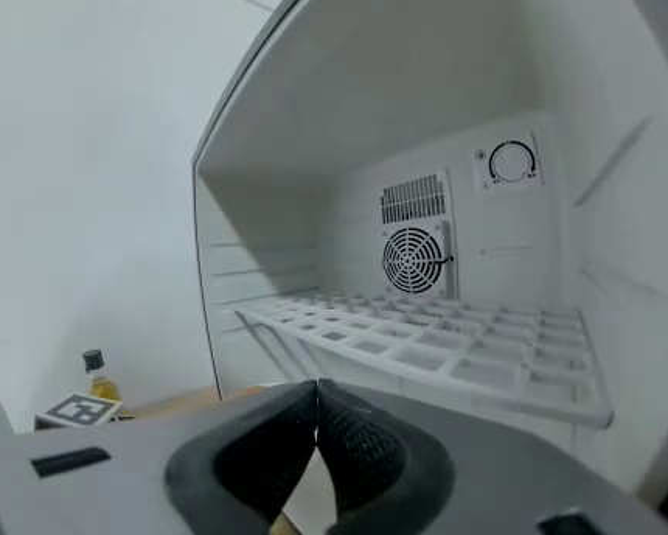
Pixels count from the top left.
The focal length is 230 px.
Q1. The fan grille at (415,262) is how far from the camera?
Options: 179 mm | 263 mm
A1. 263 mm

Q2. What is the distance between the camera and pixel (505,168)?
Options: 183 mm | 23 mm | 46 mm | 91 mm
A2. 183 mm

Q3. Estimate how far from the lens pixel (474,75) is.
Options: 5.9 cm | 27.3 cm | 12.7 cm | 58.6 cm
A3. 12.7 cm

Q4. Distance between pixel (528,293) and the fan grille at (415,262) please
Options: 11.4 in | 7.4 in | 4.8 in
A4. 4.8 in

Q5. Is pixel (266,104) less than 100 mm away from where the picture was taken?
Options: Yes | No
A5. No

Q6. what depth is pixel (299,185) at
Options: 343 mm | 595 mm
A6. 343 mm

